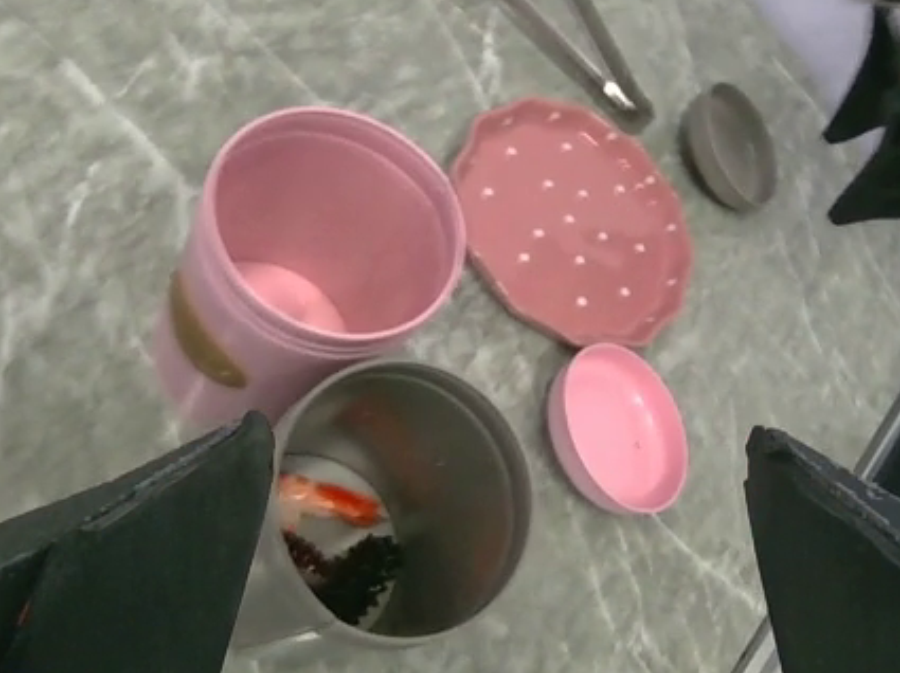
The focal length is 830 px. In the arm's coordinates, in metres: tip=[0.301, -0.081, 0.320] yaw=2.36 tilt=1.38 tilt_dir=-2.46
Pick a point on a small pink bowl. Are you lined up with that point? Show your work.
Small pink bowl: pixel (615, 422)
Spot straight below the gripper: (298, 580)
Offset right in the image ~ 0.227 m
Offset up in the image ~ 0.152 m
Image right, in the arm's axes = (cos(yaw), sin(yaw)) = (cos(2.36), sin(2.36)) = (-0.710, 0.704)
Image up, in the arm's axes = (-sin(yaw), cos(yaw)) = (-0.704, -0.710)
Move = offset right * image right + offset up * image up = 0.227 * (-0.710, 0.704) + 0.152 * (-0.704, -0.710) = (-0.268, 0.052) m
Goal = tip + move = (0.301, -0.081) + (-0.268, 0.052) = (0.033, -0.029) m
Length of the move = sqrt((-0.268)**2 + 0.052**2) = 0.273 m
Lined up (within 0.02 m)? 0.273 >= 0.02, so no
